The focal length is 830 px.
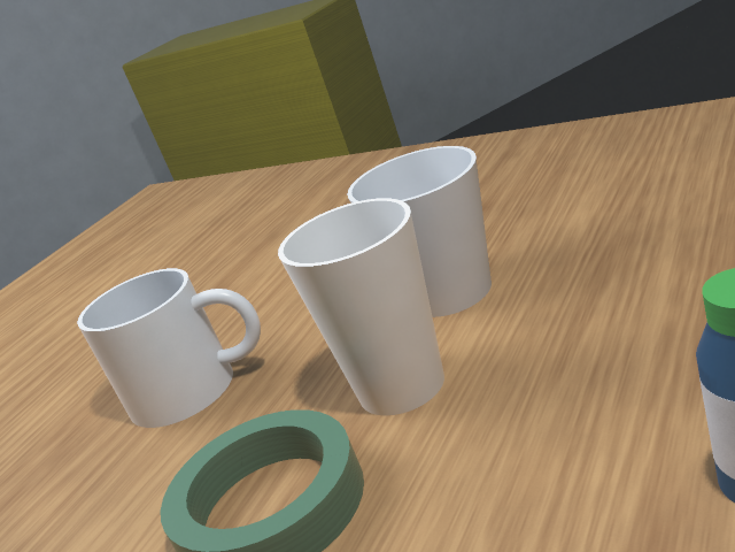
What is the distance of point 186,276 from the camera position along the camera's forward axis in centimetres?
56.2

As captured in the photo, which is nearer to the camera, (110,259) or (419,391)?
(419,391)

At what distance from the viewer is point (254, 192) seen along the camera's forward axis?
37.22 inches

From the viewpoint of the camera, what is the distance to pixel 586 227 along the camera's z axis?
2.007 feet

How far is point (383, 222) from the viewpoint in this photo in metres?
0.489

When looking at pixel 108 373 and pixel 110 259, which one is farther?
pixel 110 259

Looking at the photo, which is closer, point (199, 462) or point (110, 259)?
point (199, 462)

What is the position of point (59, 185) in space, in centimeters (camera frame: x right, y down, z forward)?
(-98.7, -28.9, 269.4)

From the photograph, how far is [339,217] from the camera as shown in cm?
49.4

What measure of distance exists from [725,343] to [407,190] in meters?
0.316

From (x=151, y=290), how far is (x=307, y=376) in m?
0.134

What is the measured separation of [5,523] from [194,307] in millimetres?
173

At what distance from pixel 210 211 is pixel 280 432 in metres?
0.510

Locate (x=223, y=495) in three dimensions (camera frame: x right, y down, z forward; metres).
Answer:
(-0.081, 0.123, 0.470)

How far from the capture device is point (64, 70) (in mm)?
2624

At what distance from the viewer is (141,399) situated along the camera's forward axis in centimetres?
54.9

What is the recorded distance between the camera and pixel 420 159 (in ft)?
1.933
